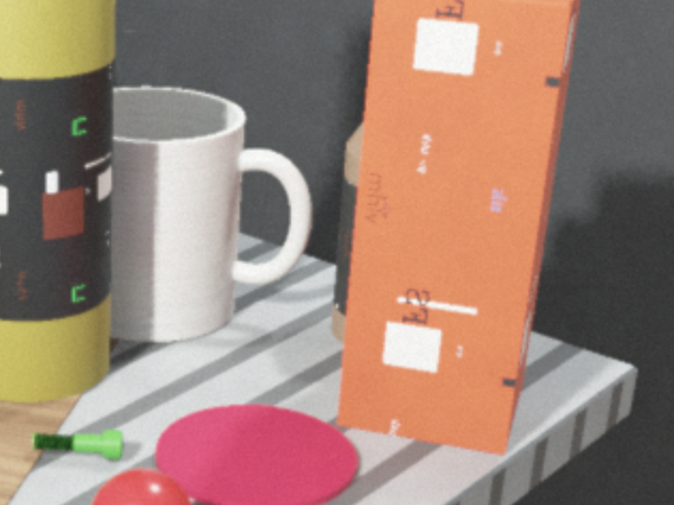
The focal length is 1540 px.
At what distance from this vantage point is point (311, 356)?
749mm

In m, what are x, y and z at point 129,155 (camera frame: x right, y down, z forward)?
(-0.096, -0.045, 0.710)

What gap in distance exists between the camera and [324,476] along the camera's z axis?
0.638 metres

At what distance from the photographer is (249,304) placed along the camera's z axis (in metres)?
0.799

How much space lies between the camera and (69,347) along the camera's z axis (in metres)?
0.678

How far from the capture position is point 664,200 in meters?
1.001

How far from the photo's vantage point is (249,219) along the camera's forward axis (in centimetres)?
120.4

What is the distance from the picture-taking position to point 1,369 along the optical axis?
673 mm

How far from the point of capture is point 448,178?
0.634m

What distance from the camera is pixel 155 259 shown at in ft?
2.395
